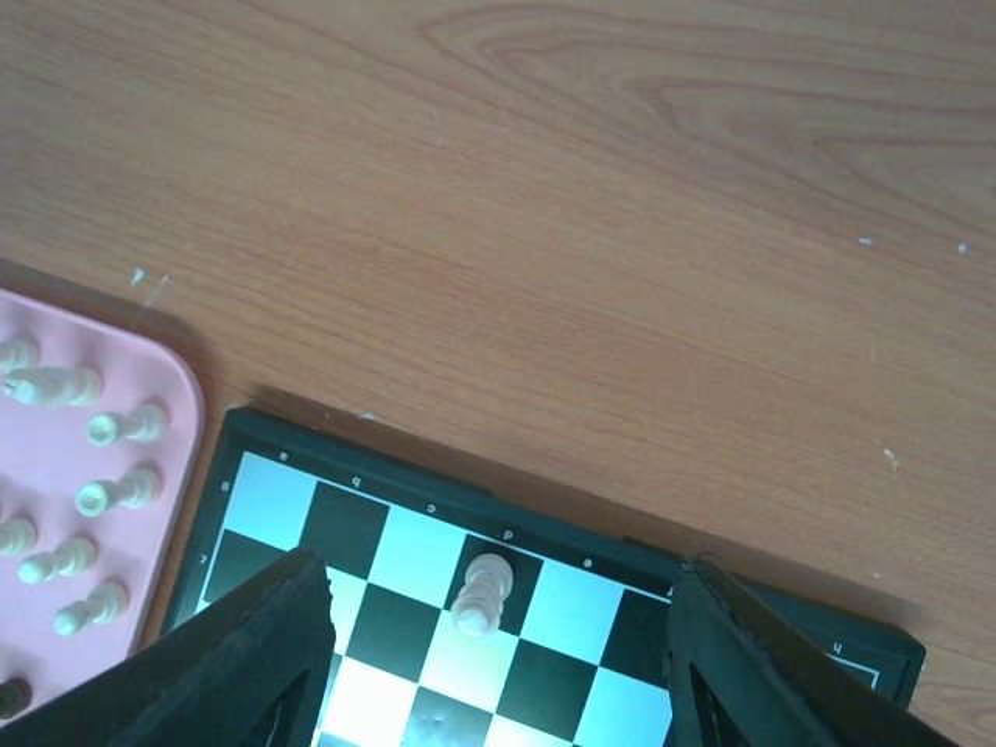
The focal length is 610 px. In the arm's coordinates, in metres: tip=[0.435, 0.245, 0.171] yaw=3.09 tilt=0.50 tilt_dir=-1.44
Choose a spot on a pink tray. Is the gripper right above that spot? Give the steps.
Pink tray: pixel (47, 455)
Where the gripper would land: (545, 470)
Error right in the picture ≈ -0.221 m
Error up in the picture ≈ 0.003 m
Picture right, in the arm's axes = (cos(yaw), sin(yaw)) = (cos(3.09), sin(3.09)) = (-0.999, 0.052)
Picture up, in the arm's axes = (-sin(yaw), cos(yaw)) = (-0.052, -0.999)
Move = error right × picture right + error up × picture up = -0.221 × (-0.999, 0.052) + 0.003 × (-0.052, -0.999) = (0.221, -0.014) m
New position = tip + move = (0.435, 0.245) + (0.221, -0.014) = (0.656, 0.231) m
Length of the move = √(0.221² + (-0.014)²) = 0.221 m
Lined up (within 0.02 m)? 0.221 ≥ 0.02, so no
